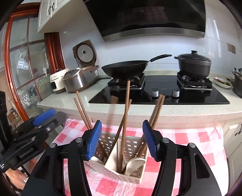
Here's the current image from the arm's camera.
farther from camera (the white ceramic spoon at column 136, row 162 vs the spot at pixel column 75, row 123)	the spot at pixel column 75, row 123
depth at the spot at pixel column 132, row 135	37.0cm
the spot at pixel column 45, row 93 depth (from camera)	110.7cm
